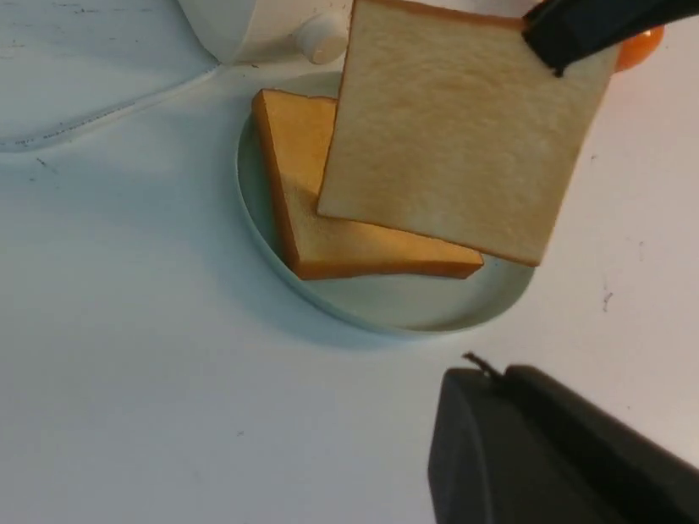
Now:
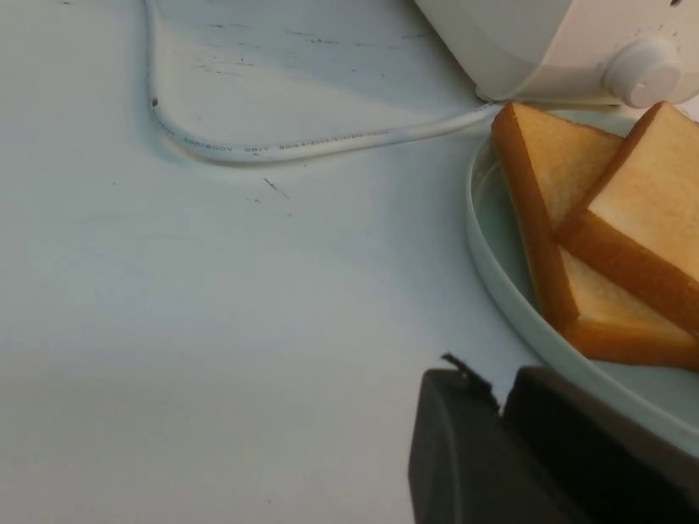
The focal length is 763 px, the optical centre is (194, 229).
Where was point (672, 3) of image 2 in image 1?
out of view
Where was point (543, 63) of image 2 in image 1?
[245, 40]
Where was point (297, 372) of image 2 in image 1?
[58, 318]
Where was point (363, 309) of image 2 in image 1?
[107, 261]
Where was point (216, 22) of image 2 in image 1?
out of view
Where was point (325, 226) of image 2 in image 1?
[81, 196]
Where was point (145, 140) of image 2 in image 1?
out of view
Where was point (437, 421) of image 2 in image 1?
on the gripper
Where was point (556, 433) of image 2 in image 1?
on the gripper
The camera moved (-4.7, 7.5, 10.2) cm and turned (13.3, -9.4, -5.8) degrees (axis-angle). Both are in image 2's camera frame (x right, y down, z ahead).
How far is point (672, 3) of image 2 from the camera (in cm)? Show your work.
Match in image 1: out of view, so can't triangulate
Depth ~ 33.4 cm
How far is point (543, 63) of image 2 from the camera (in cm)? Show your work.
Match in image 1: (245, 40)
Lens distortion: small
Without the rotation = (245, 40) rotated by (-13.3, 9.4, 5.8) degrees = (380, 231)
Shift in y = 231 - 63 = 168 px
Pixels from centre = 231 - 229 = 2 px
Depth = (focal length * move down - pixels from centre * move ahead) / shift = (763 * 7.5 - 2 * 10.2) / 168 = (5722.5 - 20.4) / 168 = 5702.1 / 168 = 33.9 cm
